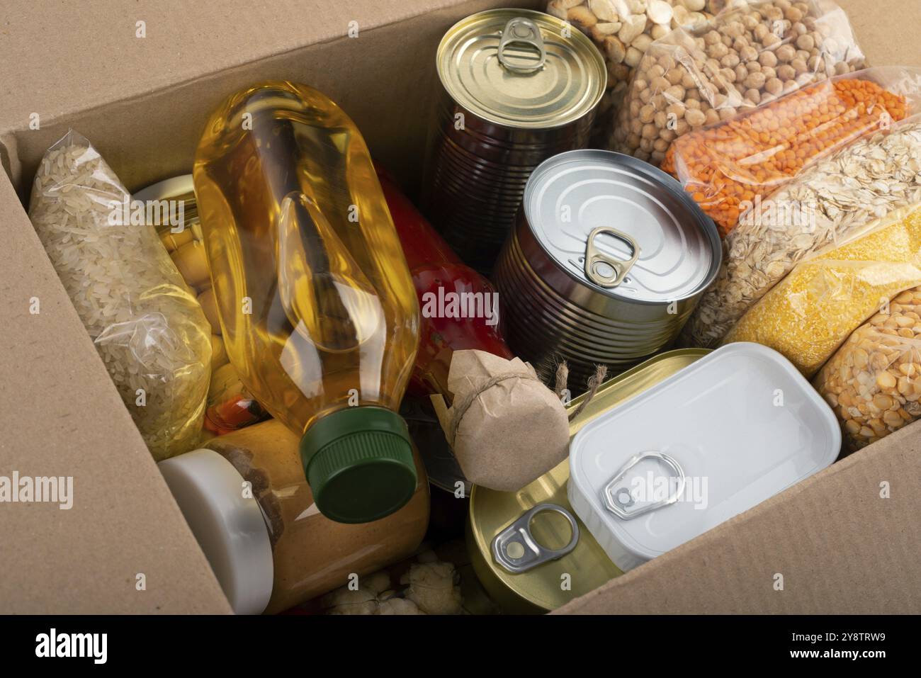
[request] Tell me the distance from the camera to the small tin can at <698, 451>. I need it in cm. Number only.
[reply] 50.1
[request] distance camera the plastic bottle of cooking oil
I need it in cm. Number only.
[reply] 46.9
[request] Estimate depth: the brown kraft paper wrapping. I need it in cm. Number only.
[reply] 46.7
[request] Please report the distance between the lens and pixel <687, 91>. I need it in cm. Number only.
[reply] 54.0
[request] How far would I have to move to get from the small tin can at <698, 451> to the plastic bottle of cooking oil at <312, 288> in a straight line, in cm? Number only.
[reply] 16.5
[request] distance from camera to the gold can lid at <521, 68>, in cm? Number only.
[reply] 53.5
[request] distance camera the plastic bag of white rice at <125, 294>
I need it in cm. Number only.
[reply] 47.7
